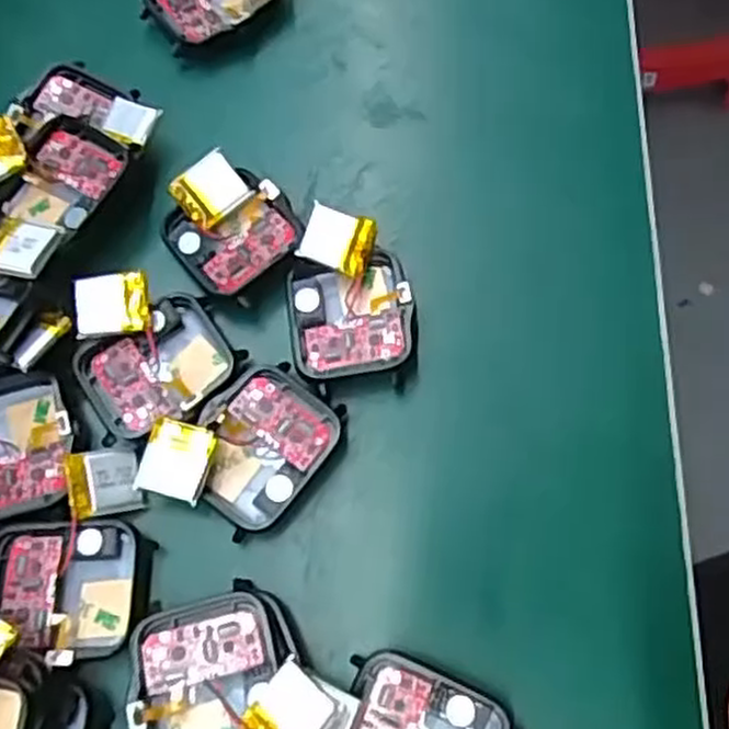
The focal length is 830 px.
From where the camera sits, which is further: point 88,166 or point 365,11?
point 365,11

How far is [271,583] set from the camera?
240 millimetres

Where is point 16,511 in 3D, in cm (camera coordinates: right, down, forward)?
(-10.0, 4.2, 24.4)

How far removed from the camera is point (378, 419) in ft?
0.843

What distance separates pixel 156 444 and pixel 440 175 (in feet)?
0.428

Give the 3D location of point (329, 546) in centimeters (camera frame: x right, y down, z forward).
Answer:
(-1.0, 5.3, 24.5)

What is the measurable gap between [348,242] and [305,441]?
63 mm

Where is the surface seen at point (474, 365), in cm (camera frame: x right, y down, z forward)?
(3.5, 0.0, 26.1)

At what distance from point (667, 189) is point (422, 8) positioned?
0.885 meters

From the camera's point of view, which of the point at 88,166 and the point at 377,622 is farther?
the point at 88,166

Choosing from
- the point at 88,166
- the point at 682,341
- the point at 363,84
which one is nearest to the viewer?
the point at 88,166

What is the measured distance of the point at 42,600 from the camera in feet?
0.778

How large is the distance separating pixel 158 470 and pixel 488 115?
0.167 m

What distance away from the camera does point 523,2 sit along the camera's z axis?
0.994 ft

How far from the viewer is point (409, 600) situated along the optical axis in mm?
242

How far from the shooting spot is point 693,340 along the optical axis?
102.8 cm

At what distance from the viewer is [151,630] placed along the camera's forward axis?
223 millimetres

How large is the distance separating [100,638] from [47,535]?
0.033 metres

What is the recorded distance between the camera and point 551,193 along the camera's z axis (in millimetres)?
280

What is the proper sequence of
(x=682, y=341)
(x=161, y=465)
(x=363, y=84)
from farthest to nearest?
(x=682, y=341) → (x=363, y=84) → (x=161, y=465)

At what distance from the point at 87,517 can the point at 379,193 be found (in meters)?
0.139

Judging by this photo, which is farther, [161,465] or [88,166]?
[88,166]

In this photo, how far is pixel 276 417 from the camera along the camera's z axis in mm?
249
